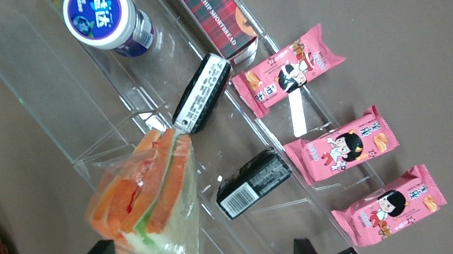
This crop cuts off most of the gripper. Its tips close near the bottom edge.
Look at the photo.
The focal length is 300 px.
What two moves in the plane normal to the approach direction would put the TCP in line with the sandwich? In centimetres, please. Digits only. Positive means right and down.
[-3.6, -0.7]
How far do I need to slide sideways to line up with the small black packet? In centimetres, please. Digits only. Use signs: + is right.
3.5
How far forward until the jaws are level with the sandwich? In centimetres, please. Digits only.
2.8
Forward gap along the gripper's axis between gripper tips and the small black packet? In centimetres, please. Digits only.
12.7
